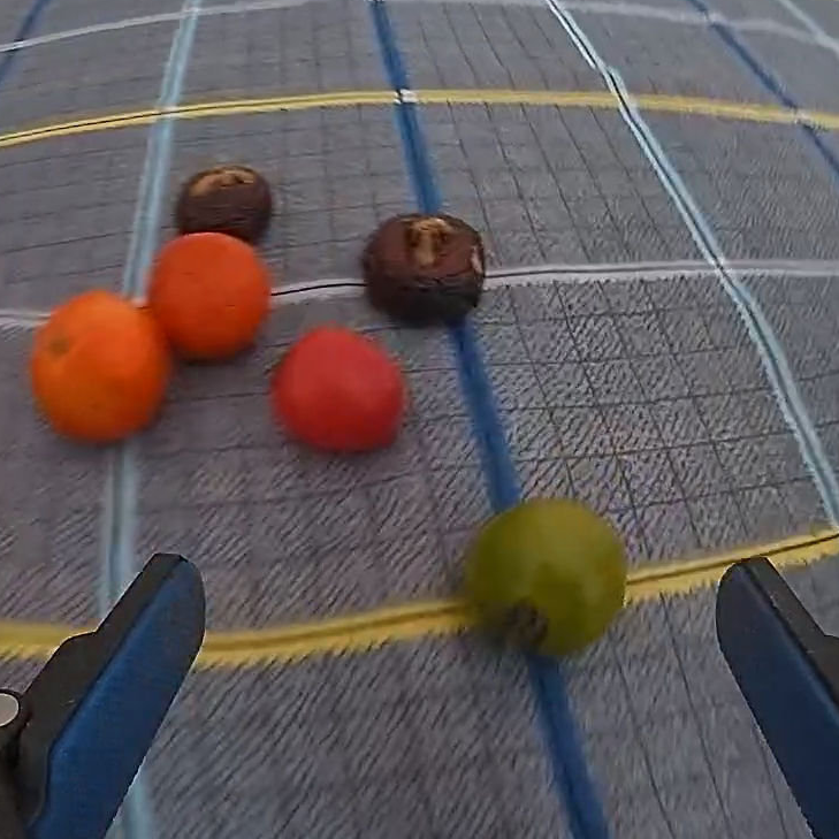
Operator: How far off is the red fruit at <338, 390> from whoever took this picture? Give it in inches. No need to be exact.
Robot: 7
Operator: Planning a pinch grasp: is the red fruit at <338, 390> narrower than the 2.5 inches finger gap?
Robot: yes
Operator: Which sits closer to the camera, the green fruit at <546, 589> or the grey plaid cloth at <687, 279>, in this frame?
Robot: green fruit
